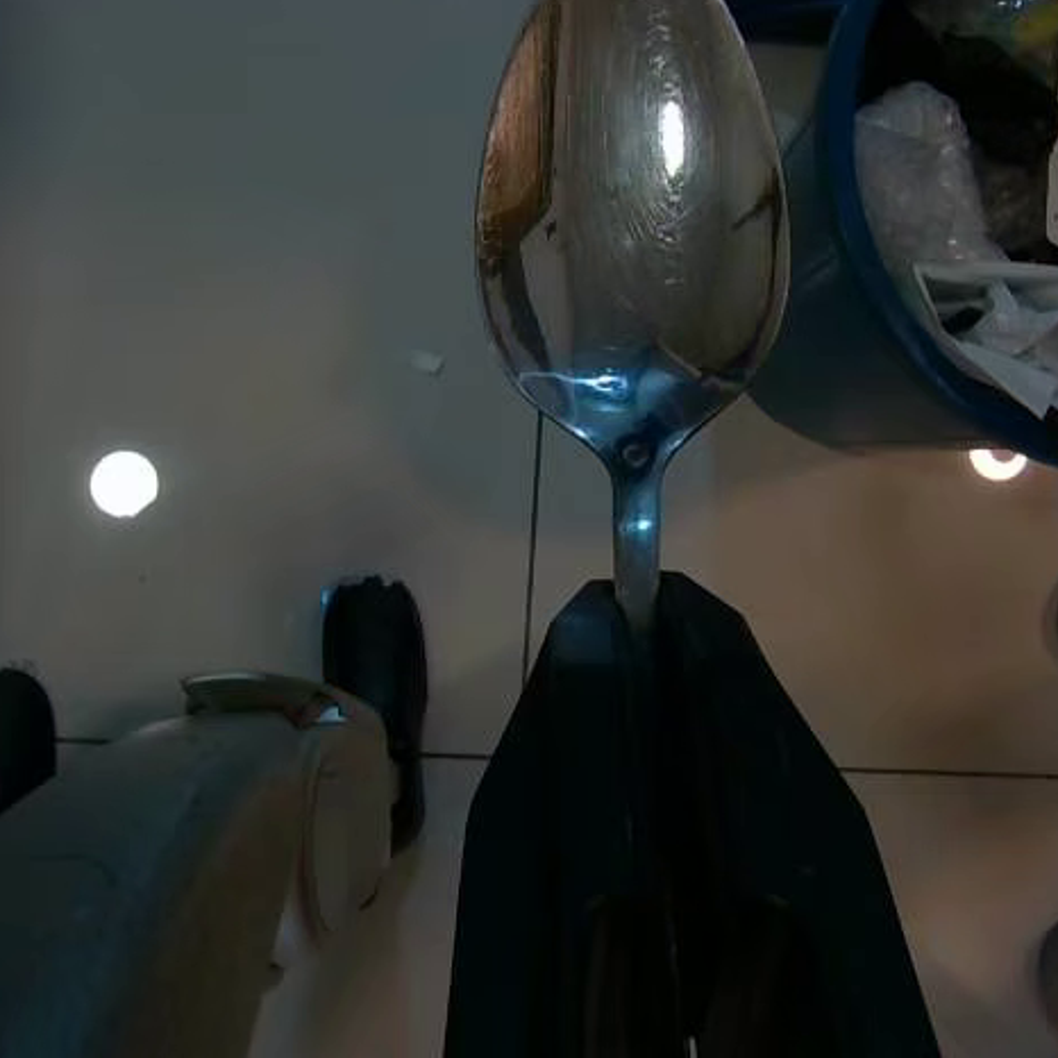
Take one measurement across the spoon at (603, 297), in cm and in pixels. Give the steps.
True span ≈ 4.1 cm
Endpoints: (480, 297), (786, 297)
Span in the image = 786 - 480 = 306 px
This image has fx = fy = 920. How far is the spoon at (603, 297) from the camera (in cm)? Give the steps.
Depth = focal length * true span / span in the image = 920 * 4.1 / 306 = 12.3 cm
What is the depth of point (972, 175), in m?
0.382
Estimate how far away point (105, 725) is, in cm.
60.6
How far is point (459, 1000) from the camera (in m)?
0.065
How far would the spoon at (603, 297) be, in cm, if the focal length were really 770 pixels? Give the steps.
Depth = focal length * true span / span in the image = 770 * 4.1 / 306 = 10.3 cm
